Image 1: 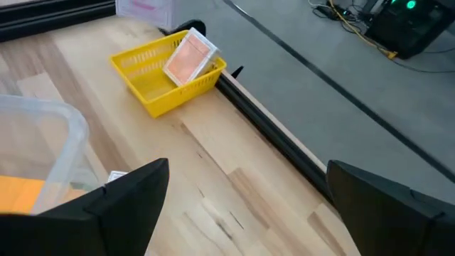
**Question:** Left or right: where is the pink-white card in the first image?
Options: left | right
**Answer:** left

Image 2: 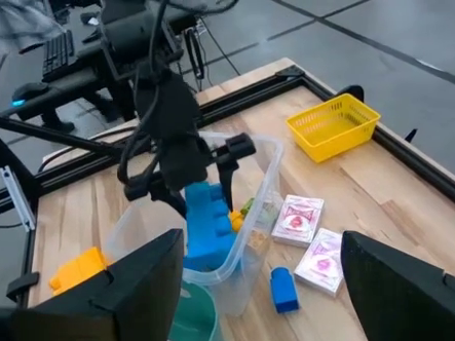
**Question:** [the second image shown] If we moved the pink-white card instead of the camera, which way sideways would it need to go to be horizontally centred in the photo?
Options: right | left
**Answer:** left

